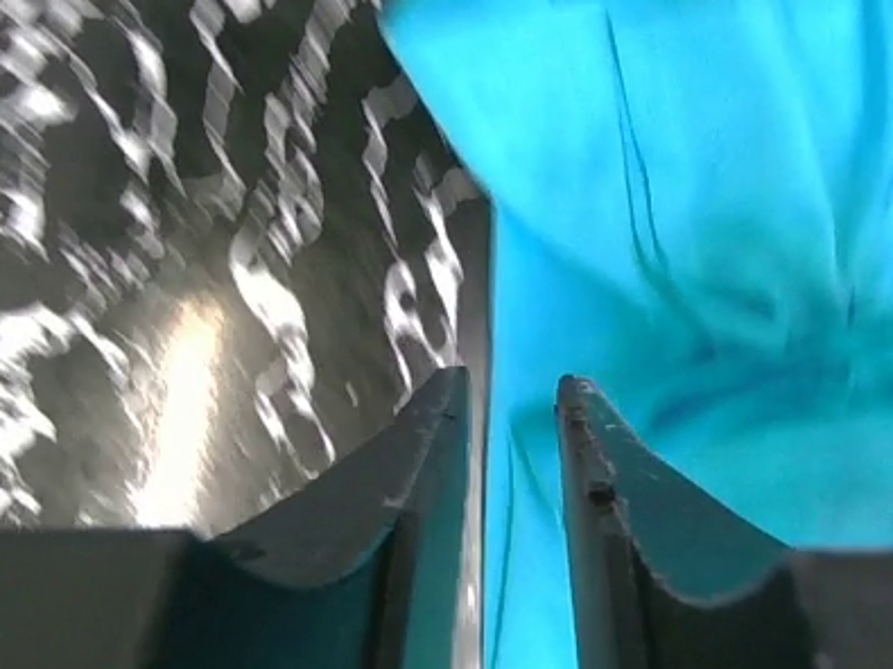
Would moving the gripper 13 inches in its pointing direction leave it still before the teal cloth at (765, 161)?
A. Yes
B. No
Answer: B.
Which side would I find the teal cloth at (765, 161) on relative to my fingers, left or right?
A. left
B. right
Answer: B.
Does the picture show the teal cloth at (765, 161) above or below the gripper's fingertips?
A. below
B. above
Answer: B.
